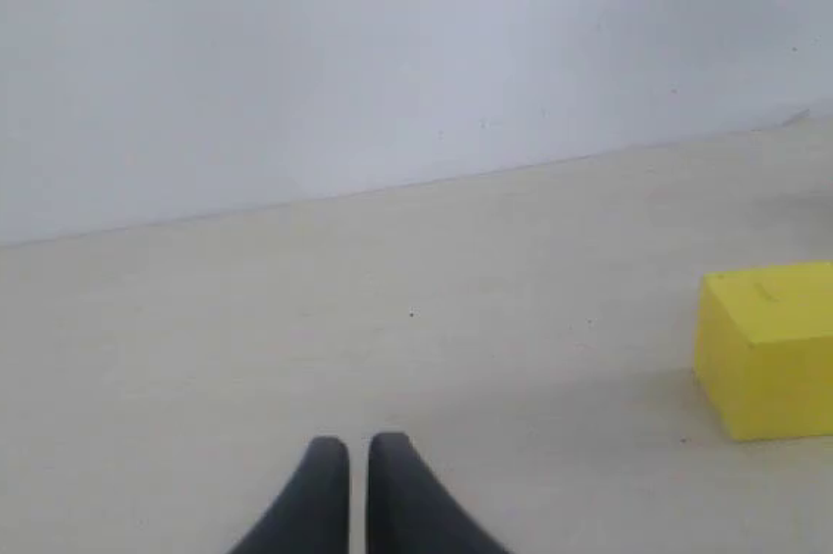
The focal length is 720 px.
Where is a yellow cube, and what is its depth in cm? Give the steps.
Position in the image: (765, 320)
Edges: (763, 268), (763, 438)
Apparent span = 438 - 268 = 170 px
Real span ≈ 8.2 cm
Depth = focal length · real span / apparent span = 720 · 8.2 / 170 = 34.7 cm
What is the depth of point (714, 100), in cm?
62.7
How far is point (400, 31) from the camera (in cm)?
58.7
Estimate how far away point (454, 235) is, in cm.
57.1
